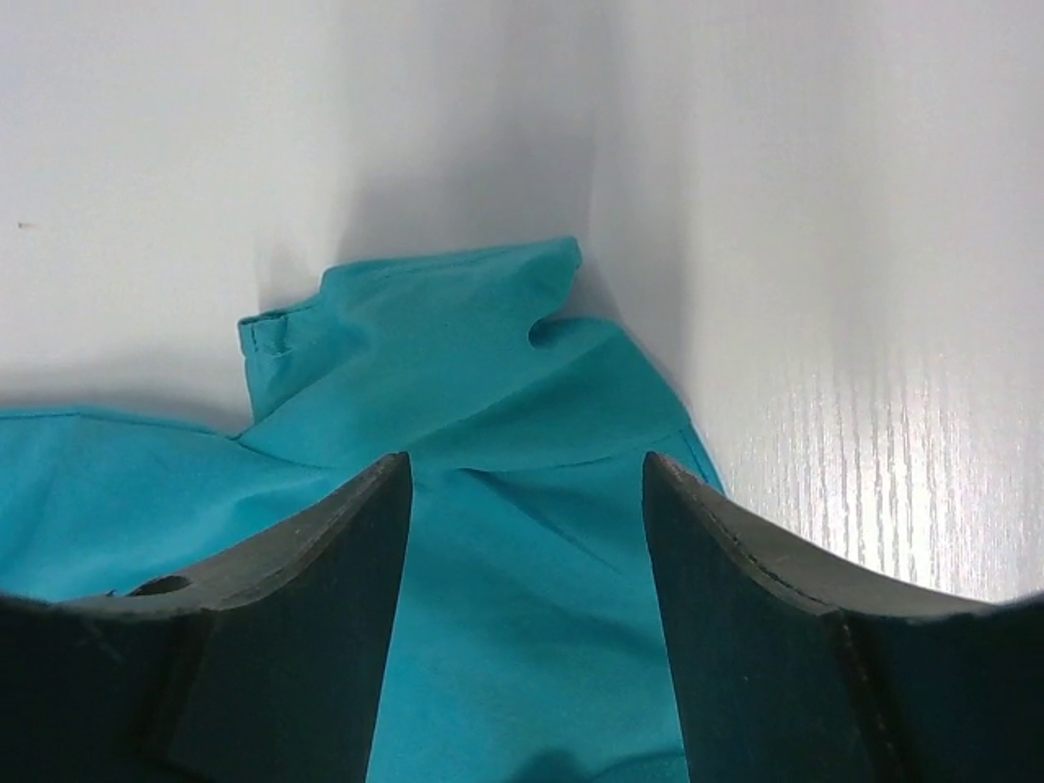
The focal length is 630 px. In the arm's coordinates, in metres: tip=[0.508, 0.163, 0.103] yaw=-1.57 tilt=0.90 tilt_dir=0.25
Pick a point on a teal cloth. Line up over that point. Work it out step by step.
Teal cloth: pixel (527, 677)
Going straight down, the gripper lands at: (587, 436)
Gap right in the picture ≈ -0.025 m
Gap up in the picture ≈ -0.094 m
Picture right, in the arm's axes = (cos(yaw), sin(yaw)) = (cos(-1.57), sin(-1.57)) = (0.001, -1.000)
Picture up, in the arm's axes = (-sin(yaw), cos(yaw)) = (1.000, 0.001)
Move = gap right × picture right + gap up × picture up = -0.025 × (0.001, -1.000) + (-0.094) × (1.000, 0.001) = (-0.094, 0.025) m
New position = tip + move = (0.508, 0.163) + (-0.094, 0.025) = (0.414, 0.188) m
Distance to move = √((-0.094)² + 0.025²) = 0.097 m
Lined up before the move (within 0.02 m)? 0.097 ≥ 0.02, so no
